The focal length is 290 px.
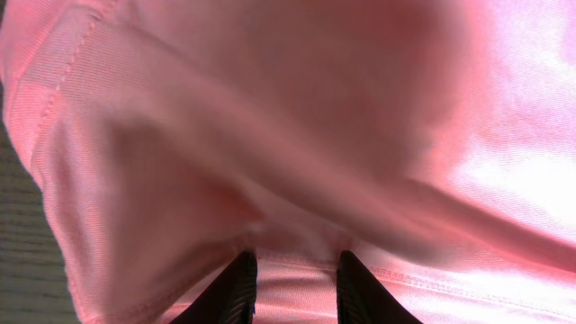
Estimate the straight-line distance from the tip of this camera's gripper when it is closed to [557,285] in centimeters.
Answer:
9.3

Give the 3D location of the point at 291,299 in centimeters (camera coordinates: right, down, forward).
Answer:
(0.0, 4.3, 9.2)

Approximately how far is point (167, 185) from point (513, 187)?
106mm

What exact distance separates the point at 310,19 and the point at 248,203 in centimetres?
5.6

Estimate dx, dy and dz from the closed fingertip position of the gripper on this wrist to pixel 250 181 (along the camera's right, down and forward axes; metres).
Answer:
(-0.011, -0.028, -0.008)

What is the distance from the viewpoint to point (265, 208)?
89mm

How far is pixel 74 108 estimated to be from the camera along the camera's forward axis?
3.20 inches

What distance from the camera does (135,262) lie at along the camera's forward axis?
0.293 feet

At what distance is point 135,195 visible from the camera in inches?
3.43

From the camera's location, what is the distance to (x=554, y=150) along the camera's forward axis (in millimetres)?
90

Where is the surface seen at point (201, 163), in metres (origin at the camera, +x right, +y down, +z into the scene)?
(-0.026, 0.000, 0.086)

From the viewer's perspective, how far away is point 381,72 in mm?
82

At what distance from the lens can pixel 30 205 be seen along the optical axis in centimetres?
8.2

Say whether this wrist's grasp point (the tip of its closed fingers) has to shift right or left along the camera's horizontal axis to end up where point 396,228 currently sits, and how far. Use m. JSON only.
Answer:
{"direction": "right", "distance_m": 0.034}

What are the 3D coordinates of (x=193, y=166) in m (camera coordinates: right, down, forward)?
(-0.028, 0.001, 0.086)

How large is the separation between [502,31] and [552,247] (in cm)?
7.2

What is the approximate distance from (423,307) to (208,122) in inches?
3.52

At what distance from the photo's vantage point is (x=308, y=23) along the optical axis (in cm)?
8.0

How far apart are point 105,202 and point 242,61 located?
0.190 feet

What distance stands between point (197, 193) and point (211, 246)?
0.02m

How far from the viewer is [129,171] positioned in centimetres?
8.6
